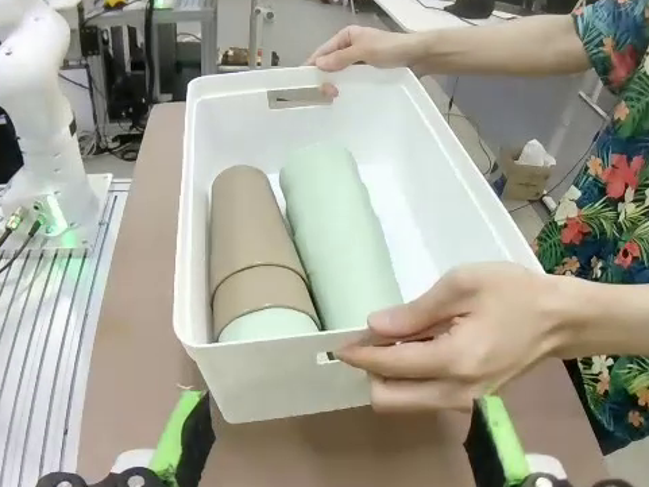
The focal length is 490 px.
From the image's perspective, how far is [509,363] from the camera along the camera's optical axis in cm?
26.4

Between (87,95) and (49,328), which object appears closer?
(49,328)

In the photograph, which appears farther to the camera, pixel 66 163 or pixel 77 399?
pixel 66 163

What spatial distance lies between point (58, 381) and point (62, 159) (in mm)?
400

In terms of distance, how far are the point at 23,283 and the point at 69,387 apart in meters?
0.26

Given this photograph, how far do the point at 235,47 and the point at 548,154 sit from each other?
2280 millimetres

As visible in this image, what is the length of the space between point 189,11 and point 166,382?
202.9 centimetres

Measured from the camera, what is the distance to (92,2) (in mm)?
2090

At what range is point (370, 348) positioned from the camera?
0.28m

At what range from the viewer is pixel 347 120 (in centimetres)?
57.7

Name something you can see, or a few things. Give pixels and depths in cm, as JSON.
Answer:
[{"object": "basket", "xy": [284, 381], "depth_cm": 32.1}]

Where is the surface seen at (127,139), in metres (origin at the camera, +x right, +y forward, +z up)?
(-1.029, 2.341, 0.550)

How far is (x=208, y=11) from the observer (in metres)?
2.07

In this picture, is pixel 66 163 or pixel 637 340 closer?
pixel 637 340

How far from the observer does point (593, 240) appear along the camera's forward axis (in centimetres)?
62.3

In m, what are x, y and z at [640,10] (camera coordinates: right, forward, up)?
(0.411, 0.479, 0.303)

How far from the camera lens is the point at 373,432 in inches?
19.51

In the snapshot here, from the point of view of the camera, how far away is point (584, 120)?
3473 mm
